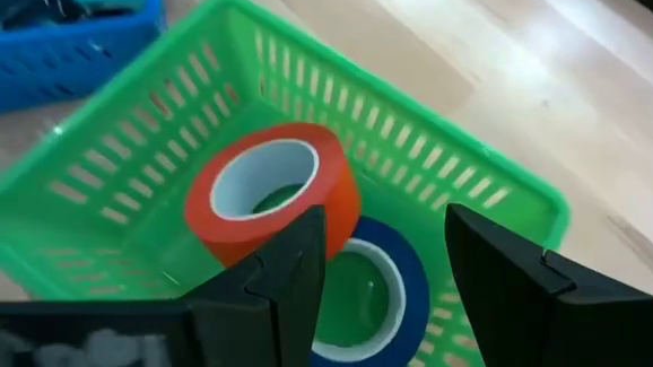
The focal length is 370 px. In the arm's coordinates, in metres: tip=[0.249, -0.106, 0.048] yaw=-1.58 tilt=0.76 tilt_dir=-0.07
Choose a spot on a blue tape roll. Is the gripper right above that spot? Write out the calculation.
Blue tape roll: pixel (379, 288)
Where the gripper would land: (377, 253)
Gap right in the picture ≈ 0.001 m
Gap up in the picture ≈ -0.014 m
Picture right, in the arm's axes = (cos(yaw), sin(yaw)) = (cos(-1.58), sin(-1.58)) = (-0.009, -1.000)
Picture up, in the arm's axes = (-sin(yaw), cos(yaw)) = (1.000, -0.009)
Move = gap right * picture right + gap up * picture up = 0.001 * (-0.009, -1.000) + (-0.014) * (1.000, -0.009) = (-0.014, -0.001) m
Target = tip + move = (0.249, -0.106) + (-0.014, -0.001) = (0.235, -0.107) m
Distance to move = sqrt((-0.014)^2 + (-0.001)^2) = 0.014 m
Lined up (within 0.02 m)? 0.014 < 0.02, so yes
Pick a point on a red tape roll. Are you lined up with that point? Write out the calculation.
Red tape roll: pixel (271, 186)
Where the gripper would land: (377, 253)
Gap right in the picture ≈ -0.045 m
Gap up in the picture ≈ 0.026 m
Picture right, in the arm's axes = (cos(yaw), sin(yaw)) = (cos(-1.58), sin(-1.58)) = (-0.009, -1.000)
Picture up, in the arm's axes = (-sin(yaw), cos(yaw)) = (1.000, -0.009)
Move = gap right * picture right + gap up * picture up = -0.045 * (-0.009, -1.000) + 0.026 * (1.000, -0.009) = (0.026, 0.045) m
Target = tip + move = (0.249, -0.106) + (0.026, 0.045) = (0.275, -0.061) m
Distance to move = sqrt(0.026^2 + 0.045^2) = 0.052 m
Lined up (within 0.02 m)? 0.052 >= 0.02, so no
